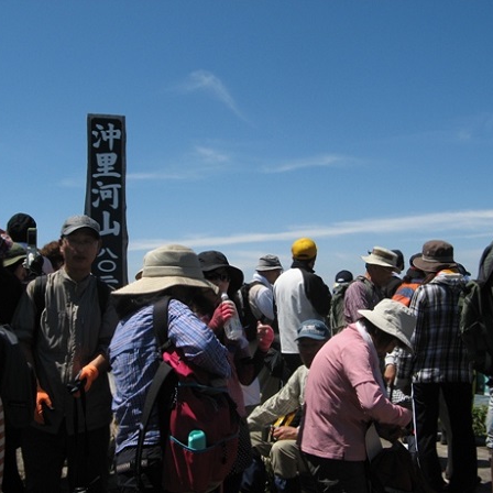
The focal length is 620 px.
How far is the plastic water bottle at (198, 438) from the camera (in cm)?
271.1
